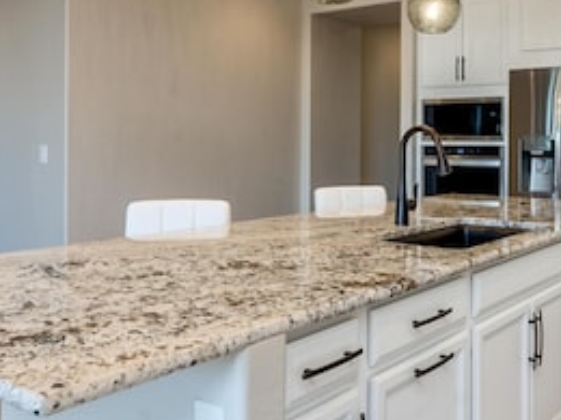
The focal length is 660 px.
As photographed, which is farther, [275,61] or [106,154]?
[275,61]

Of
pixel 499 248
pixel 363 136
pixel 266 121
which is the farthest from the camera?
pixel 363 136

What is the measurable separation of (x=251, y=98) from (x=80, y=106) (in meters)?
1.55

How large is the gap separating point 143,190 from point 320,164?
179 cm

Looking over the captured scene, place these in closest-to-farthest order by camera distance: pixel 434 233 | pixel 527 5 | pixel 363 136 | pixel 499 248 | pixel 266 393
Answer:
pixel 266 393 → pixel 499 248 → pixel 434 233 → pixel 527 5 → pixel 363 136

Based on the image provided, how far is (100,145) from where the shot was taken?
4646 mm

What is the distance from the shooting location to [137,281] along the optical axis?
1619 millimetres

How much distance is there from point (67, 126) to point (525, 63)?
319cm

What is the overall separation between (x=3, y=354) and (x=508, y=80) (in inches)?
170

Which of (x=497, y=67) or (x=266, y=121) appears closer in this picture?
(x=497, y=67)

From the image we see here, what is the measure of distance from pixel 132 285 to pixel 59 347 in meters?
0.45

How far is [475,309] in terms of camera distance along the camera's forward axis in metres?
1.90

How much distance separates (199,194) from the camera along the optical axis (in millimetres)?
5403

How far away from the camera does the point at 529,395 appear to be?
222 cm

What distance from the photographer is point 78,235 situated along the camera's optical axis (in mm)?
4603

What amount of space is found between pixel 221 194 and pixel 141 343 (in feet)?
14.4

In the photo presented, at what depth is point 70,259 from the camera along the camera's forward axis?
191 cm

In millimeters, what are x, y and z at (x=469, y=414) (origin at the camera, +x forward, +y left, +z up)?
(1909, -545, -582)

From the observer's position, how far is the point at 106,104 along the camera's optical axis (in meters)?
4.65

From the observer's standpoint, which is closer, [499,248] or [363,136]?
[499,248]

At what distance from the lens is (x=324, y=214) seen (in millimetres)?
2914

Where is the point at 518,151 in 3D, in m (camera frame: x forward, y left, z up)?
(4.57, -1.72, 0.42)

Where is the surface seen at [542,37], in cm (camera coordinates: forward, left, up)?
(454, -192, 126)
